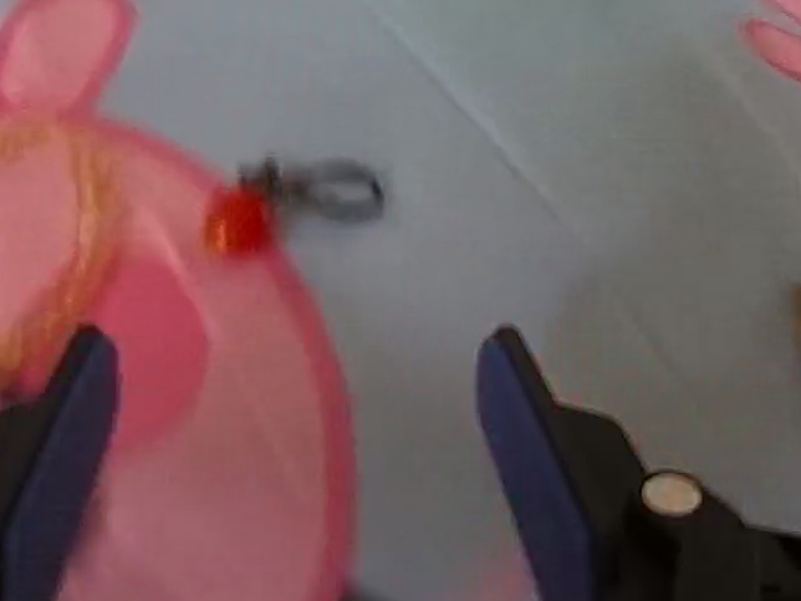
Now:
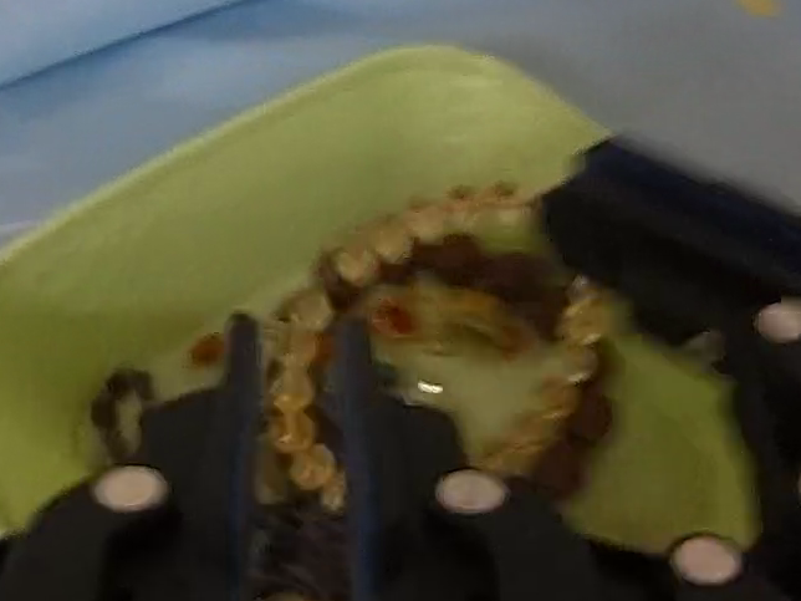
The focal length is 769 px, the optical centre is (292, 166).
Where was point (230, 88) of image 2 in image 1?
out of view
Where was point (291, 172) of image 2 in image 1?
out of view
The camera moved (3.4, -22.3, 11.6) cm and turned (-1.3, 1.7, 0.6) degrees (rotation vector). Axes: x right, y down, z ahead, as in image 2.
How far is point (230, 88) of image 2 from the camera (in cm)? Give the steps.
Match in image 1: out of view, so can't triangulate
Estimated depth: about 26.8 cm
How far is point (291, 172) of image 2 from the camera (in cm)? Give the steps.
Match in image 1: out of view, so can't triangulate
Estimated depth: about 20.0 cm
